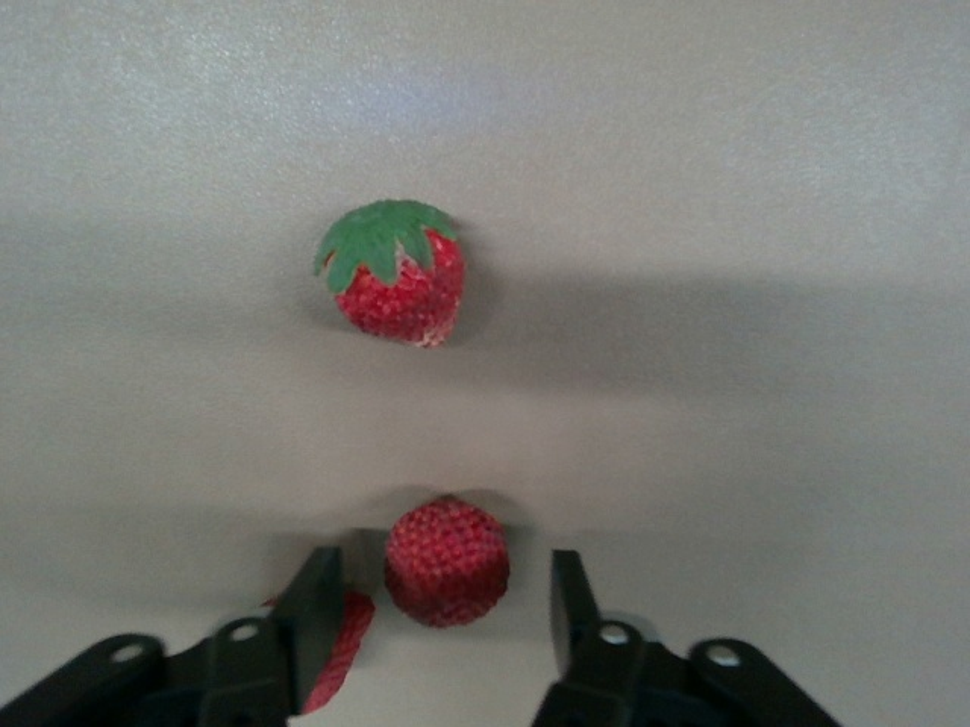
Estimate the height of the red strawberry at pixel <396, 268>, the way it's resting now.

0.030 meters

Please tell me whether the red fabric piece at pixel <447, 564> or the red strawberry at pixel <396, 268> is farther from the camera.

The red fabric piece

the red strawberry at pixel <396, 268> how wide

0.031 meters

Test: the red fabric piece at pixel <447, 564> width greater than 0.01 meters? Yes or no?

Yes

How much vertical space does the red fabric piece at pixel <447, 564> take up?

0.021 meters

